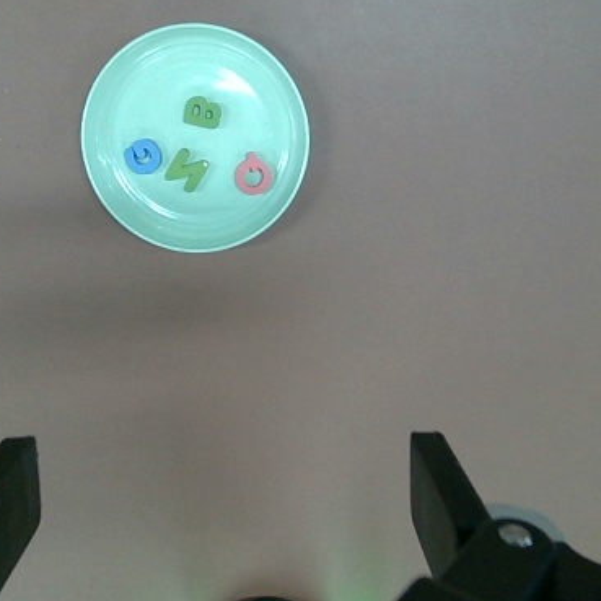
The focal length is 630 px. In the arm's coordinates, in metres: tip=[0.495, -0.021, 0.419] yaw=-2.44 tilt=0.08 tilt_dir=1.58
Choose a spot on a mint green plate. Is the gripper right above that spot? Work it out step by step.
Mint green plate: pixel (194, 124)
Going straight down, the gripper lands at: (272, 202)
Gap right in the image ≈ -0.069 m
Gap up in the image ≈ 0.070 m
Image right, in the arm's axes = (cos(yaw), sin(yaw)) = (cos(-2.44), sin(-2.44)) = (-0.764, -0.645)
Image up, in the arm's axes = (-sin(yaw), cos(yaw)) = (0.645, -0.764)
Move = gap right × image right + gap up × image up = -0.069 × (-0.764, -0.645) + 0.070 × (0.645, -0.764) = (0.098, -0.009) m
New position = tip + move = (0.495, -0.021) + (0.098, -0.009) = (0.593, -0.030) m
Length of the move = √(0.098² + (-0.009)²) = 0.098 m
Lined up (within 0.02 m)? 0.098 ≥ 0.02, so no
